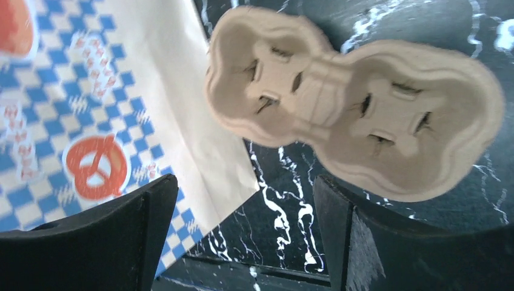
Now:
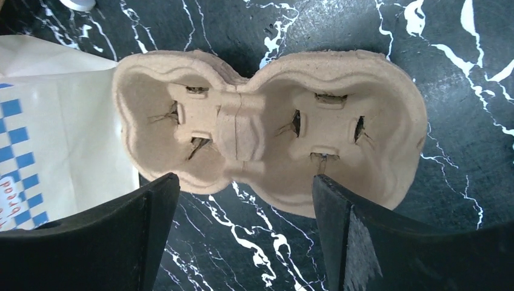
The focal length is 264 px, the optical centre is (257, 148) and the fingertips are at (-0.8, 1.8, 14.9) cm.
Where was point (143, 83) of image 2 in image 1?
[238, 35]
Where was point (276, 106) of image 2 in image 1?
[356, 84]
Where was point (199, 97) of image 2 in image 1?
[281, 60]
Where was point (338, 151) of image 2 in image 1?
[395, 139]
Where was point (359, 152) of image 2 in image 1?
[414, 143]
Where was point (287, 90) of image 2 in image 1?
[369, 72]
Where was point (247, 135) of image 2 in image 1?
[327, 102]
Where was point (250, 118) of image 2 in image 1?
[335, 87]
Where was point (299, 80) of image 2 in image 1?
[392, 64]
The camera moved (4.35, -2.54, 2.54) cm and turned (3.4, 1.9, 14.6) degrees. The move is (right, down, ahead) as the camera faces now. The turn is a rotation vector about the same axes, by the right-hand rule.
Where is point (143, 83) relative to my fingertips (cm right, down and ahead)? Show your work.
Same point in image 1: (238, 35)
Lens distortion: small
Corrected for the turn = (238, 35) rotated by (-3.4, -1.9, -14.6) degrees = (204, 62)
Parallax in x = 204 - 143 = 61 px
Pixels from centre = 204 - 257 = -53 px
Depth = (focal length × move right - pixels from centre × move ahead) / parallax = (264 × 4.35 - (-53) × 2.54) / 61 = (1148.4 - (-134.62)) / 61 = 1283.02 / 61 = 21.0 cm
Right of the camera = (x - centre x) × depth / focal length = (143 - 257) × 21.0 / 264 = -9.1 cm
Down from the camera = (y - centre y) × depth / focal length = (83 - 148) × 21.0 / 264 = -5.2 cm
Offset = (right, down, depth) - fingertips = (-9.1, -5.2, 21.0) - (-0.8, 1.8, 14.9) = (-8.3, -7.0, 6.1) cm
Would the fingertips close on that exact spot? no
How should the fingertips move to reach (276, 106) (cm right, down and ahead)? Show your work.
Same point in image 1: (356, 84)
Lens distortion: small
Corrected for the turn = (356, 84) rotated by (-3.4, -1.9, -14.6) degrees = (328, 80)
Parallax in x = 328 - 276 = 52 px
Pixels from centre = 328 - 257 = 71 px
Depth = (focal length × move right - pixels from centre × move ahead) / parallax = (264 × 4.35 - 71 × 2.54) / 52 = (1148.4 - 180.34) / 52 = 968.06 / 52 = 18.6 cm
Right of the camera = (x - centre x) × depth / focal length = (276 - 257) × 18.6 / 264 = 1.3 cm
Down from the camera = (y - centre y) × depth / focal length = (106 - 148) × 18.6 / 264 = -3.0 cm
Offset = (right, down, depth) - fingertips = (1.3, -3.0, 18.6) - (-0.8, 1.8, 14.9) = (2.1, -4.8, 3.7) cm
Would the fingertips close on that exact spot? no
